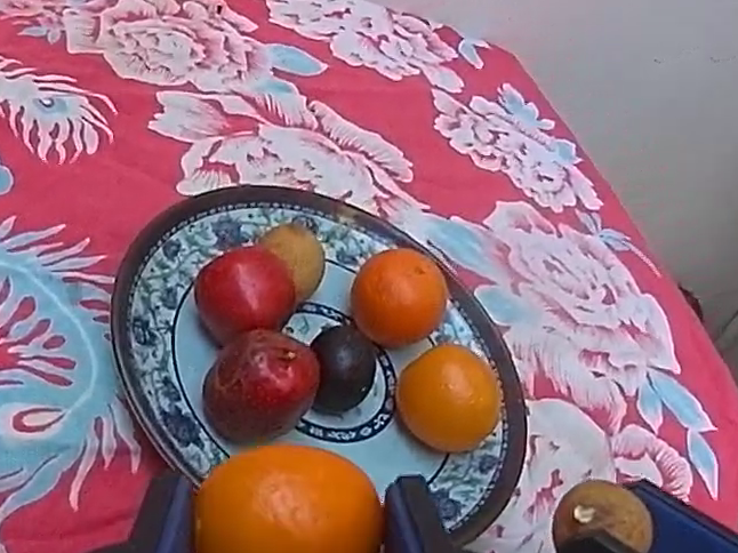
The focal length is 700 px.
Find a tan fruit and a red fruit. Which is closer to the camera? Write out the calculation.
Tan fruit: pixel (296, 246), depth ~ 23.4 cm
Red fruit: pixel (245, 287), depth ~ 20.7 cm
Depths: 20.7 < 23.4
Closer: red fruit
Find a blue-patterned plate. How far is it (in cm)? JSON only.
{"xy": [162, 343], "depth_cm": 21.3}
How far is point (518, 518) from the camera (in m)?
0.230
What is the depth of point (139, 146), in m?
0.278
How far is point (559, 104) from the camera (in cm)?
60.8
